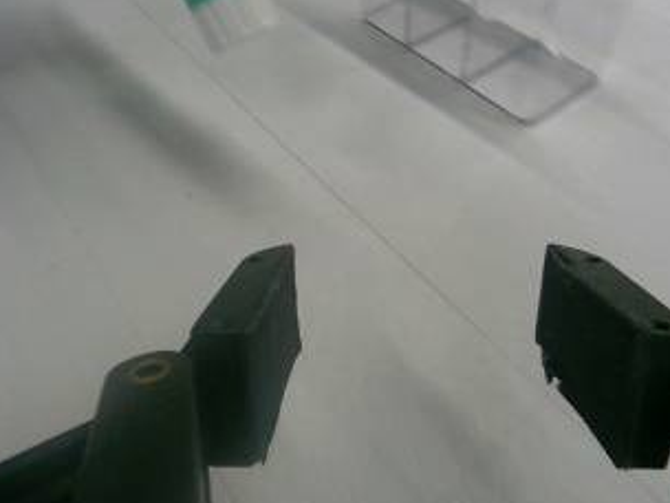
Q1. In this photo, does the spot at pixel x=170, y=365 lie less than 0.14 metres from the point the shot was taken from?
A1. yes

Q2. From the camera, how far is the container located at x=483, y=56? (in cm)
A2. It's about 24.8 centimetres away.

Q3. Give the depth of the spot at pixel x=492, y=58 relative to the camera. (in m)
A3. I'd estimate 0.247 metres.

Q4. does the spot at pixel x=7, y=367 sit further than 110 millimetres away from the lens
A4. yes

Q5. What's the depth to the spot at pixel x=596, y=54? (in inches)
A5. Approximately 9.5 inches.

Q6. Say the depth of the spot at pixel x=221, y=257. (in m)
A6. 0.189 metres or so.

